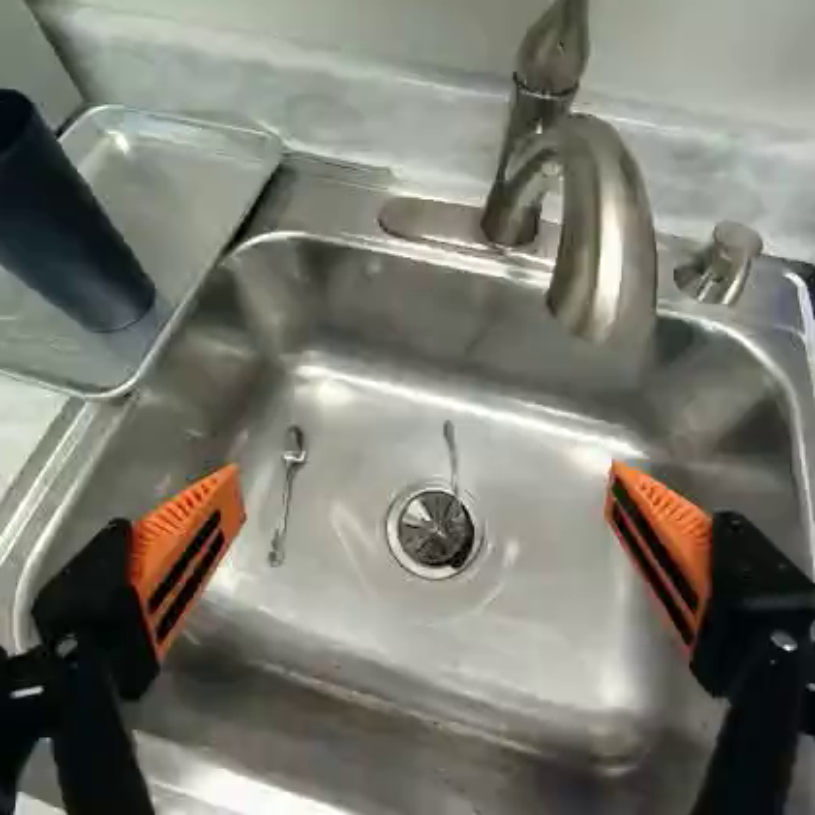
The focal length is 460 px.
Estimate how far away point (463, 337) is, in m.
0.535
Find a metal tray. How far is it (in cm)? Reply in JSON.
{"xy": [177, 181], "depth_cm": 49.9}
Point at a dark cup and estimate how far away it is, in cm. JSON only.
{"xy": [57, 219], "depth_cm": 30.9}
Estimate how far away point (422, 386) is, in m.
0.599
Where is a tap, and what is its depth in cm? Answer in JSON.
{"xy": [603, 287], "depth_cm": 21.2}
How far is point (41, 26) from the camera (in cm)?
47.9
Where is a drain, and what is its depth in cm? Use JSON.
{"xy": [430, 525], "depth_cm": 54.9}
